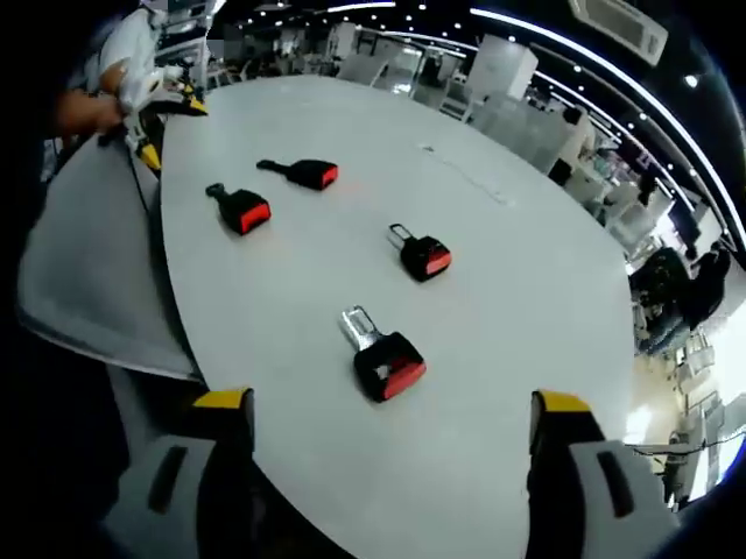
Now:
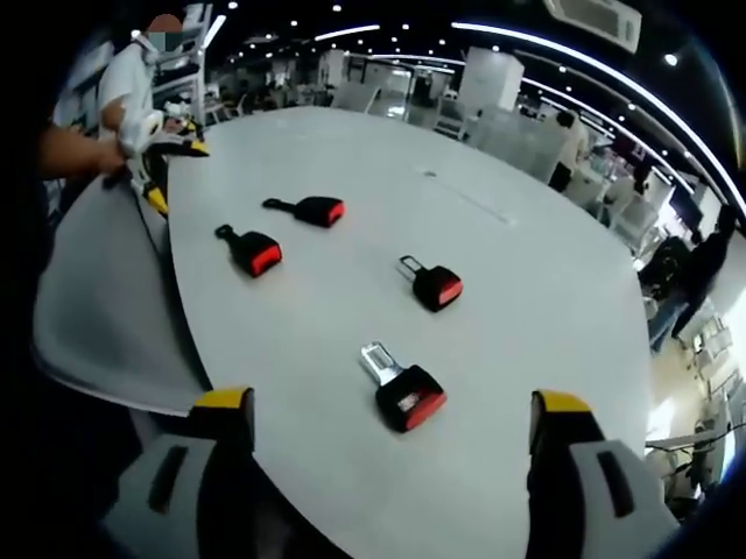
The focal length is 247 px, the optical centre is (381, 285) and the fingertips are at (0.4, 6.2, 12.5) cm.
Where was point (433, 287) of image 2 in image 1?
[421, 256]
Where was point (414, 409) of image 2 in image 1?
[392, 377]
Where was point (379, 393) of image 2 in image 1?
[357, 358]
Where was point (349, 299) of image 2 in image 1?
[335, 262]
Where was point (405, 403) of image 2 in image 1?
[383, 371]
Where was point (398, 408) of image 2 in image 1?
[375, 375]
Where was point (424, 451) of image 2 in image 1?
[403, 424]
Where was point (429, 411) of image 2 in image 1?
[408, 381]
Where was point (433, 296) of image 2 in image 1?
[420, 265]
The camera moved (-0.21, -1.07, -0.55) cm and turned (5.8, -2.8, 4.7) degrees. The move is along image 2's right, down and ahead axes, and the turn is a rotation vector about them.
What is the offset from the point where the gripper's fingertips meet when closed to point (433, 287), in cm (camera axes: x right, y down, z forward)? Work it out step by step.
In image 1: (421, 256)
Lens distortion: small
With the camera's turn undone = (421, 256) rotated by (-5.8, 2.8, -4.7) degrees = (432, 277)
Disparity in y = 277 - 287 = -10 px
Pixels from centre = 277 - 285 = -8 px
Depth = (focal length × move down - pixels from centre × move ahead) / disparity = (247 × (-1.07) - (-8) × (-0.55)) / (-10) = (-264.29 - 4.4) / (-10) = -268.69 / (-10) = 26.9 cm
Right of the camera = (x - centre x) × depth / focal length = (433 - 381) × 26.9 / 247 = 5.7 cm
Down from the camera = (y - centre y) × depth / focal length = (287 - 285) × 26.9 / 247 = 0.2 cm
Offset = (right, down, depth) - fingertips = (5.7, 0.2, 26.9) - (0.4, 6.2, 12.5) = (5.3, -6.0, 14.4) cm
Between the fingers? no
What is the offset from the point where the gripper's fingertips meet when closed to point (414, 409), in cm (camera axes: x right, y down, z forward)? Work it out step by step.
In image 1: (392, 377)
Lens distortion: small
With the camera's turn undone = (392, 377) rotated by (-5.8, 2.8, -4.7) degrees = (414, 405)
Disparity in y = 405 - 409 = -4 px, too small to triangulate
Depth by eye ≈ 18.3 cm
Right of the camera ≈ 2.7 cm
Down from the camera ≈ 10.1 cm
Offset = (right, down, depth) - fingertips = (2.7, 10.1, 18.3) - (0.4, 6.2, 12.5) = (2.3, 3.9, 5.8) cm
Between the fingers? no
